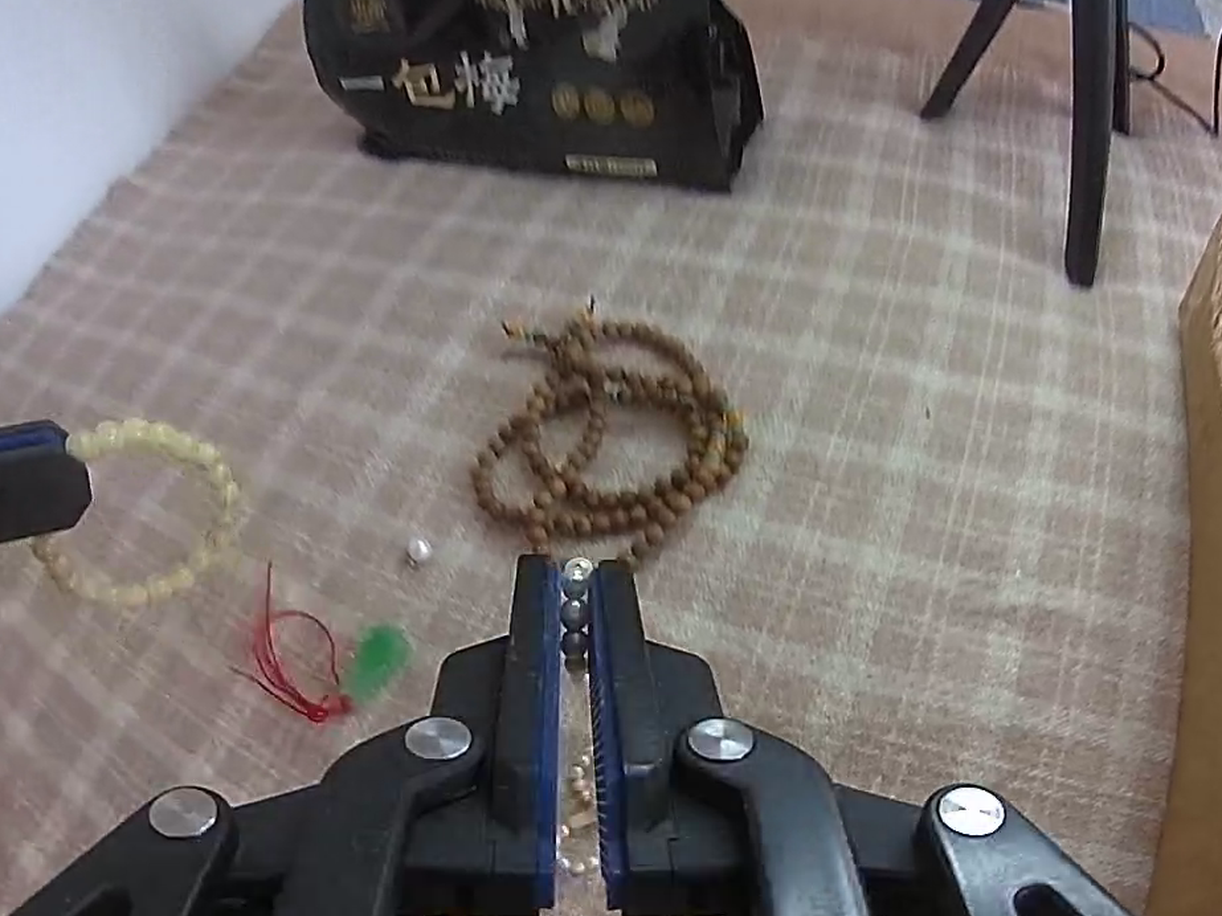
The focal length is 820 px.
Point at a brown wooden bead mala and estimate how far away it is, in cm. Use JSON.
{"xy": [584, 385], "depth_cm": 31.4}
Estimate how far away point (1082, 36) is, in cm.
26.3
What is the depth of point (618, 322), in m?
0.329
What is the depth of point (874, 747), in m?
0.206
